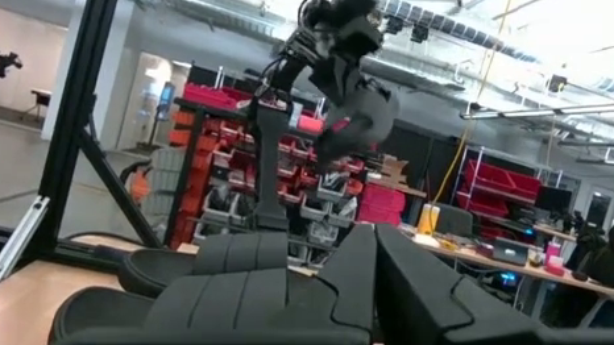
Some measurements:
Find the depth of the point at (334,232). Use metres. about 2.3 meters
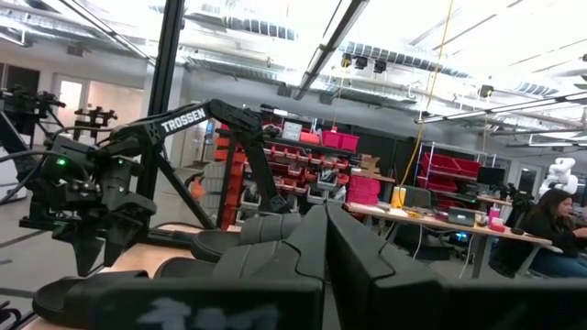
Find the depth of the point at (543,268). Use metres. about 2.4 meters
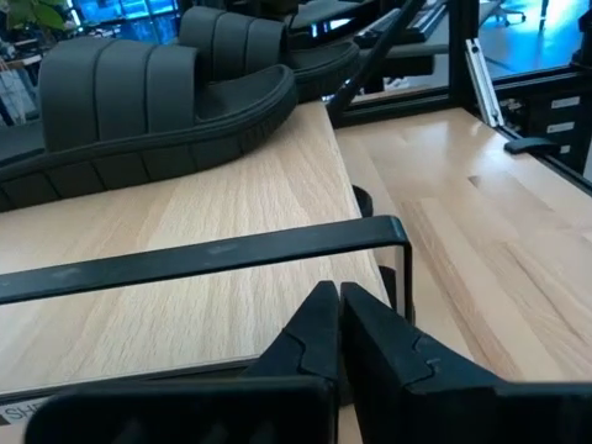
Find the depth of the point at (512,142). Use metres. about 0.5 meters
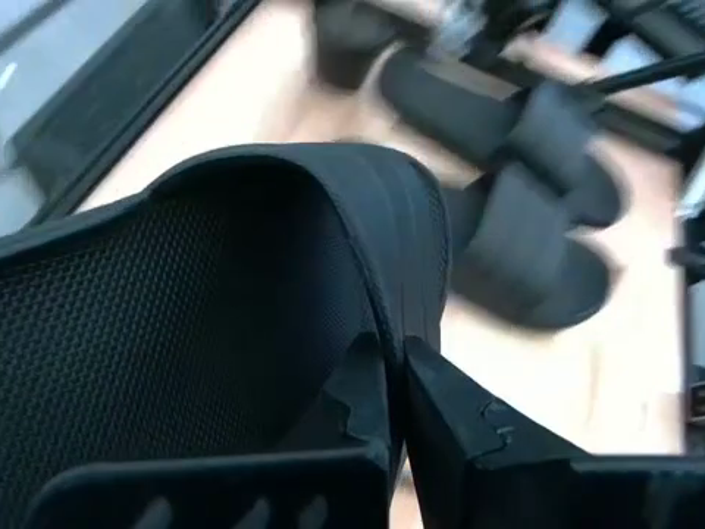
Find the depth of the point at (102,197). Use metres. about 0.5 meters
